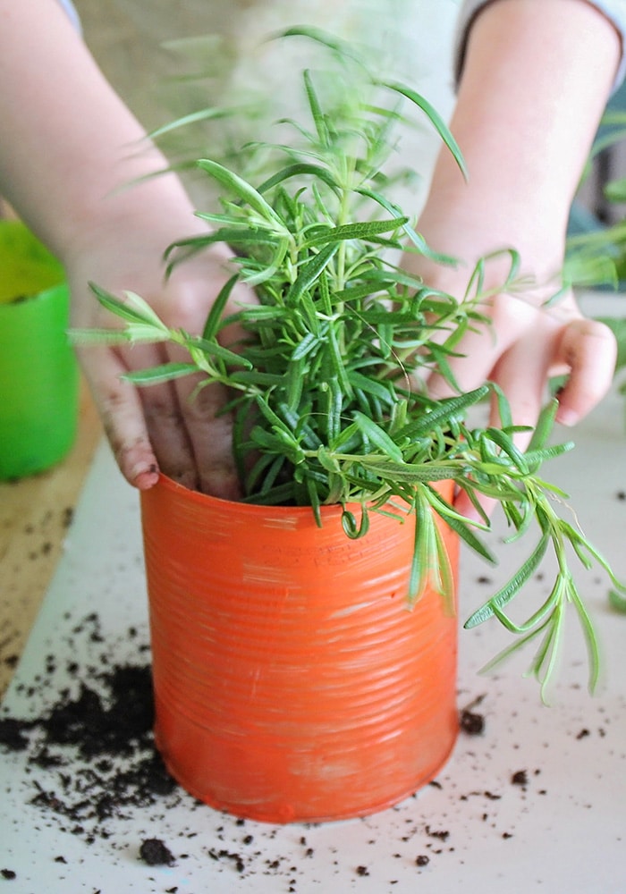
Grasp planning: width of the orange painted tin can, in mm? Just the number.
118
Estimate the camera's range to the orange painted tin can. I need it in mm. Just the number.
435
